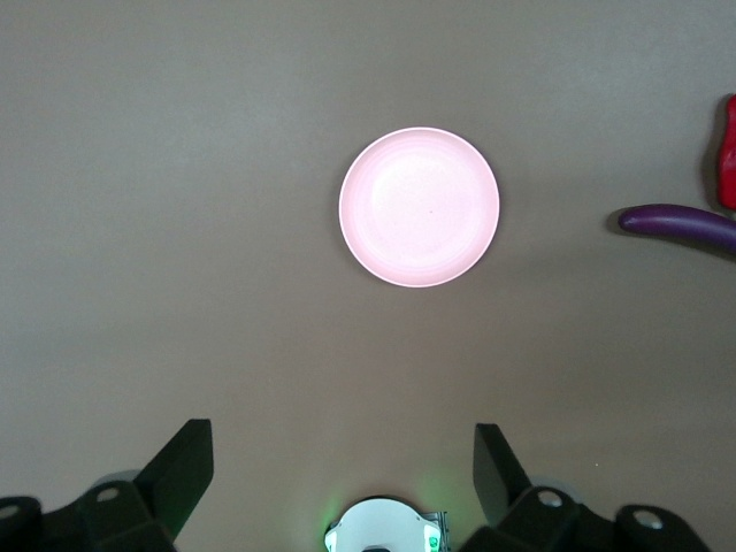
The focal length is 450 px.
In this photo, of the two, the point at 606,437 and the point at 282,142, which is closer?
the point at 282,142

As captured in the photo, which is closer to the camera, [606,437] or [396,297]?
[396,297]

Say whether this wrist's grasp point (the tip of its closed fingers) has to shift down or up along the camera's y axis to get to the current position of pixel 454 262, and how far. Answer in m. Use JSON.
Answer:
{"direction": "up", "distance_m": 0.086}

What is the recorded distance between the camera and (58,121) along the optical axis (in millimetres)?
569

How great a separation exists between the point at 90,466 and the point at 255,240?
1.576ft

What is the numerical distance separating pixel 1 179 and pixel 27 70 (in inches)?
5.84

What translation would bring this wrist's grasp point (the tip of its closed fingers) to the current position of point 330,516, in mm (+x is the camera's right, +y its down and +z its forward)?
(-56, 322, 558)

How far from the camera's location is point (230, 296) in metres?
0.625

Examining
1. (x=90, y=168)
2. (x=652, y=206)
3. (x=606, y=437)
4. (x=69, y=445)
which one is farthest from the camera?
(x=69, y=445)

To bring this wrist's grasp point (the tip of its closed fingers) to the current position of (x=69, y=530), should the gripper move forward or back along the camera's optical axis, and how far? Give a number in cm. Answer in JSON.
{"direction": "back", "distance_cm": 6.5}

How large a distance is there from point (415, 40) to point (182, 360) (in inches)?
21.18

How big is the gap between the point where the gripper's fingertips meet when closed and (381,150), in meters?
0.442

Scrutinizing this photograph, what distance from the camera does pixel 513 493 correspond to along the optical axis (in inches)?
4.47

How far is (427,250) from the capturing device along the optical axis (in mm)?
584

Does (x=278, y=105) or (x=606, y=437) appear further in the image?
(x=606, y=437)

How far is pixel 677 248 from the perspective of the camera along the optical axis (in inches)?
22.78

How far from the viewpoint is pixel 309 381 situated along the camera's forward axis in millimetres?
655

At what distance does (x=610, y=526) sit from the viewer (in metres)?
0.101

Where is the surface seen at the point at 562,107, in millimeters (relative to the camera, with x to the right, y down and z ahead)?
(232, -211, 538)

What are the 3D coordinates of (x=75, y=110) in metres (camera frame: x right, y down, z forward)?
(-0.379, -0.217, 0.565)

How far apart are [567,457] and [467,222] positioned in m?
0.396

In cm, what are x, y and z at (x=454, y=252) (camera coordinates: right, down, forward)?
(10.8, -3.7, 57.7)

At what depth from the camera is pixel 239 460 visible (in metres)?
0.701

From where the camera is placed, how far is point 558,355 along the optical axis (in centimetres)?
62.6

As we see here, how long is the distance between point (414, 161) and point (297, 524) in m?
0.605

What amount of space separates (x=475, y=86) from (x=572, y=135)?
134 millimetres

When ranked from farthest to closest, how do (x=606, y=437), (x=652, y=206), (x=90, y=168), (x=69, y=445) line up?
(x=69, y=445), (x=606, y=437), (x=90, y=168), (x=652, y=206)
